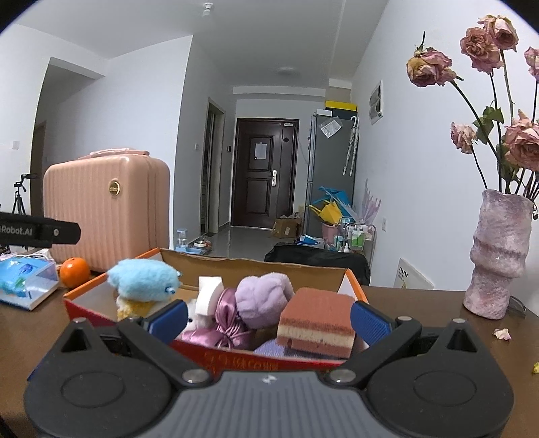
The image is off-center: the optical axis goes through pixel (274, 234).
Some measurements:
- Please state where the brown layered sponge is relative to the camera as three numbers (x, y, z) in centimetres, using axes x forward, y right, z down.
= (20.9, 3.9, 6.7)
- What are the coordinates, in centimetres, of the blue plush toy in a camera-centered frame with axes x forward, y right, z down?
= (24.0, -13.2, 4.2)
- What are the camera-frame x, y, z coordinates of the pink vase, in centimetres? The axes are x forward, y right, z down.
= (34.4, 40.6, 10.9)
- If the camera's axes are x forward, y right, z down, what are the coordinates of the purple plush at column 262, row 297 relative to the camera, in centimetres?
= (24.4, -0.7, 5.3)
